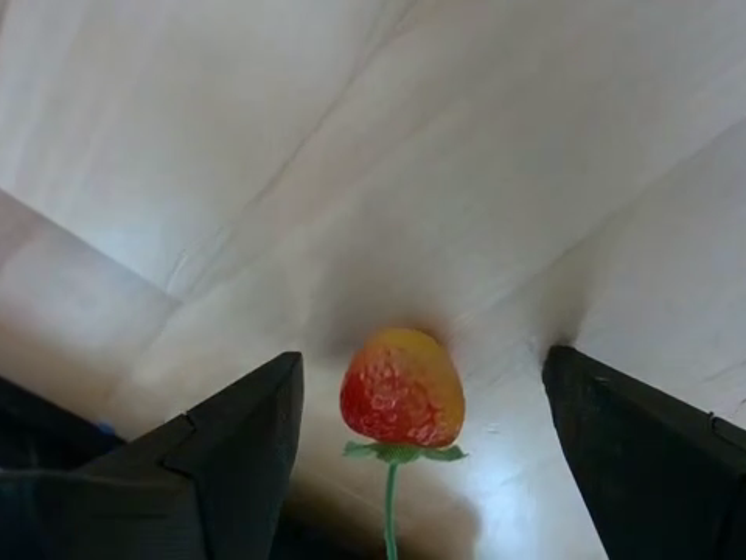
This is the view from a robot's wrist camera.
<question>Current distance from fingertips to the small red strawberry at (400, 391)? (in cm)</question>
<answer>1.6 cm</answer>
